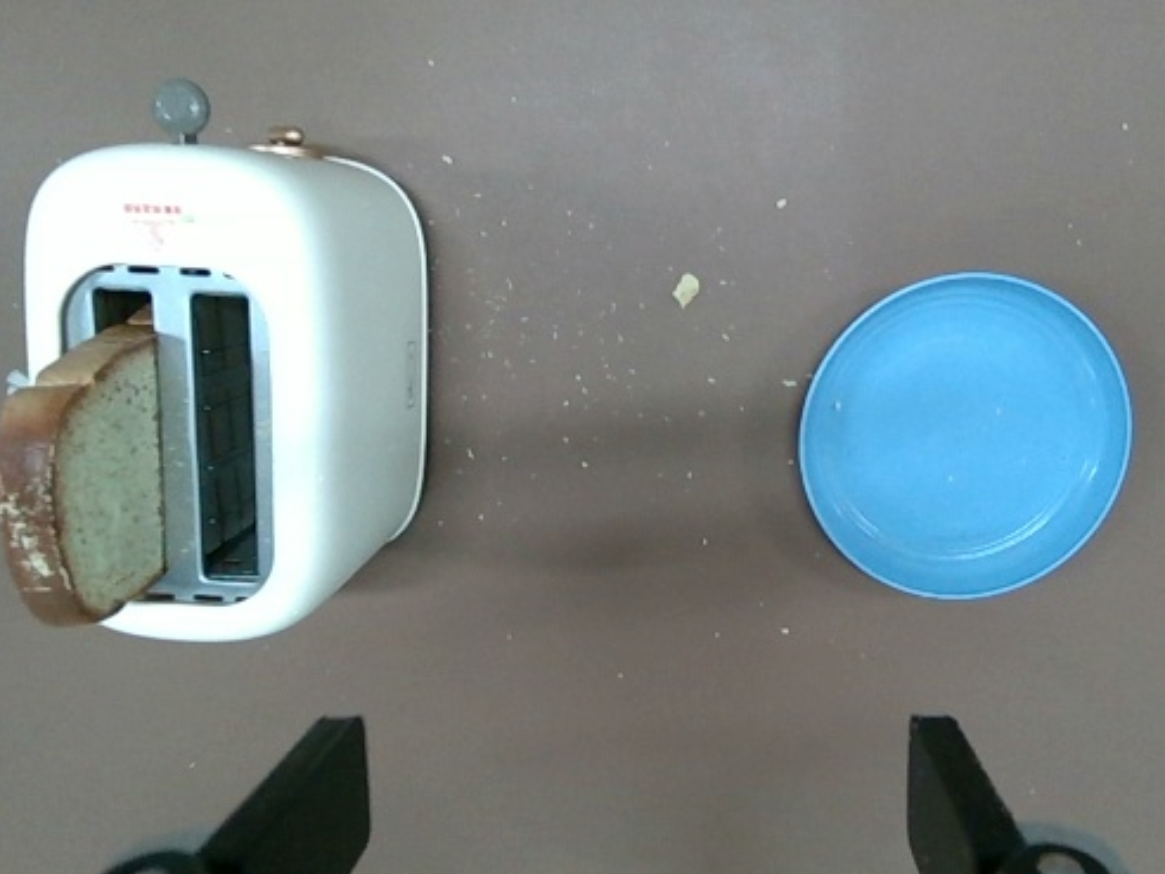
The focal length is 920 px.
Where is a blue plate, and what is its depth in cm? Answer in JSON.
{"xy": [967, 415], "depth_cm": 56.0}
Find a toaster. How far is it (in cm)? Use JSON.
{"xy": [273, 259], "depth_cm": 38.3}
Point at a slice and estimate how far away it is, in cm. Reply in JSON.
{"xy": [79, 437], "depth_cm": 33.9}
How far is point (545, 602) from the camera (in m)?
0.583
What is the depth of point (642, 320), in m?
0.552
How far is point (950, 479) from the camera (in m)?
0.567
